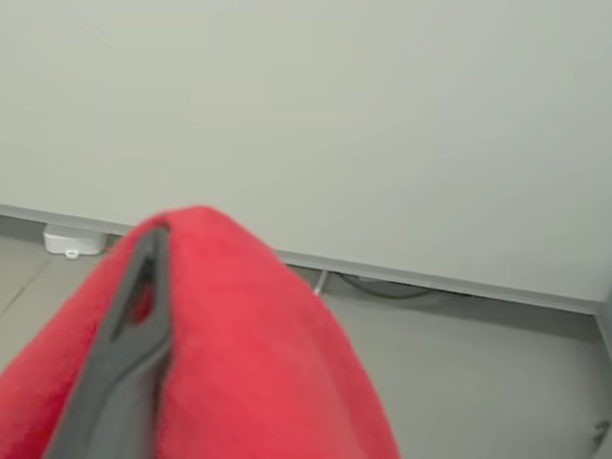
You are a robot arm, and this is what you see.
camera range to the spot at (x=531, y=4): 59.1 cm.
camera range to the spot at (x=585, y=373): 79.4 cm.
camera range to the spot at (x=319, y=151): 71.3 cm.
camera range to the spot at (x=547, y=13): 59.3 cm.
camera range to the spot at (x=344, y=191): 73.9 cm.
camera range to the spot at (x=79, y=146): 76.0 cm.
the spot at (x=203, y=81) depth estimate: 68.1 cm.
